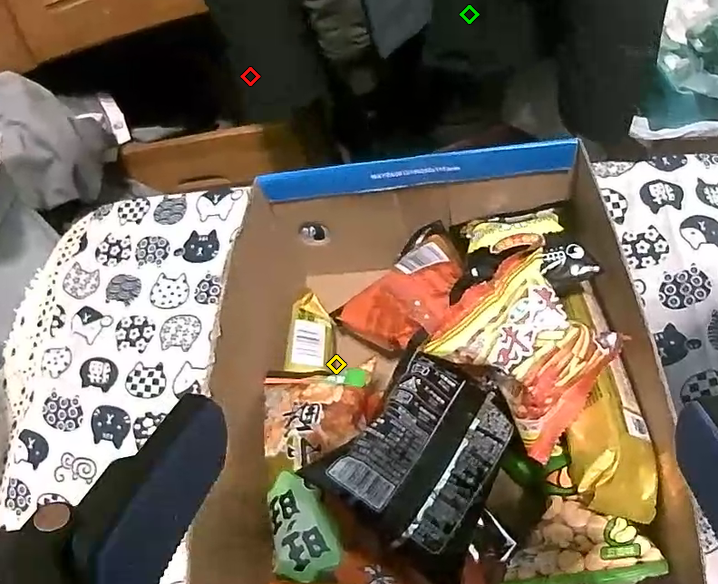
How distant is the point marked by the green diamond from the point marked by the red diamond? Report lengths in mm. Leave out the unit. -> 269
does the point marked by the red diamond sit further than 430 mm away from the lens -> yep
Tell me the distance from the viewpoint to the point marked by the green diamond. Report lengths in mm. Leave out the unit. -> 568
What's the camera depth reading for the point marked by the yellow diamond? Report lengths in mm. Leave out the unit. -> 410
